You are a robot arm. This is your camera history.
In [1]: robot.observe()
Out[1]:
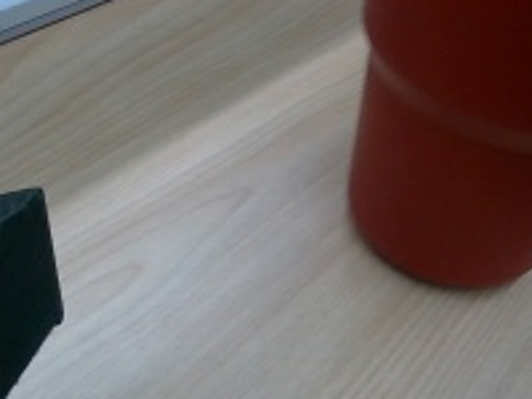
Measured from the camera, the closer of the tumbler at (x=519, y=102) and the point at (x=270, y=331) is the tumbler at (x=519, y=102).
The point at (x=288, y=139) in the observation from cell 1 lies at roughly 22.5 cm from the camera.
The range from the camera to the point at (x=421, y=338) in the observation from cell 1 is 16.6 cm.
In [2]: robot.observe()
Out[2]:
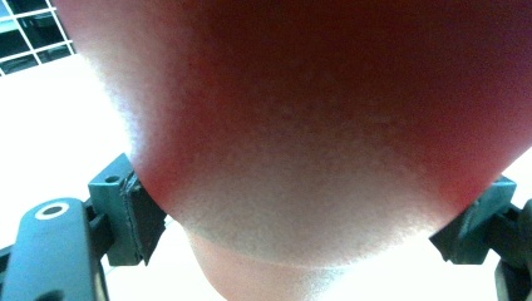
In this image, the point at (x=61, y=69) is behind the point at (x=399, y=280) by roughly 17.9 cm.
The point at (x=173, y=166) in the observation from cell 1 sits 21.1 cm from the camera.
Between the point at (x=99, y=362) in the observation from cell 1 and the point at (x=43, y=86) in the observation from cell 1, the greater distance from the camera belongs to the point at (x=43, y=86) in the observation from cell 1.
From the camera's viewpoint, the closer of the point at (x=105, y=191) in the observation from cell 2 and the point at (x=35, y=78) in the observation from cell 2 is the point at (x=105, y=191) in the observation from cell 2.
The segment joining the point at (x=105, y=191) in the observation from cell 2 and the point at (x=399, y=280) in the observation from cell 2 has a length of 18.4 cm.
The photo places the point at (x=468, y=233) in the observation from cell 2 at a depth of 7.2 cm.
